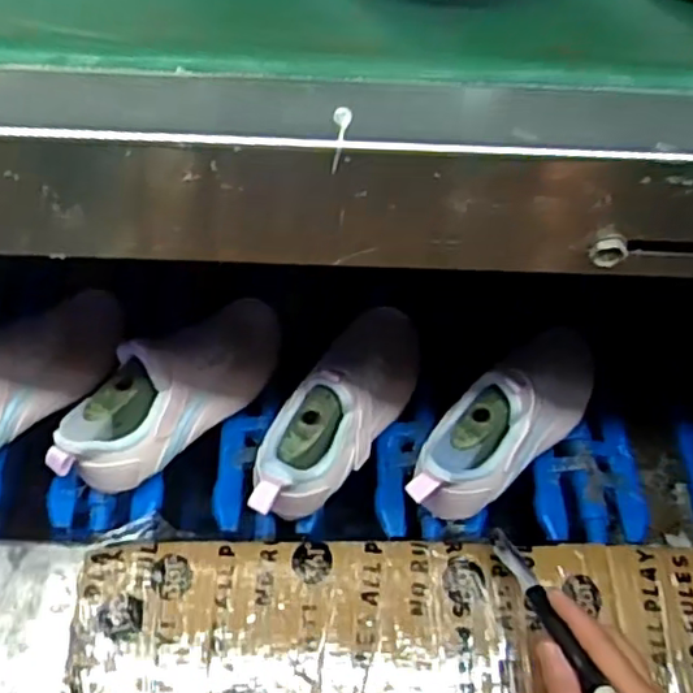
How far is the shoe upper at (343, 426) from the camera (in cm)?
64.1
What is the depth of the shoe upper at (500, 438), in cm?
64.0
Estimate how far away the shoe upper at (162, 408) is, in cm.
65.1
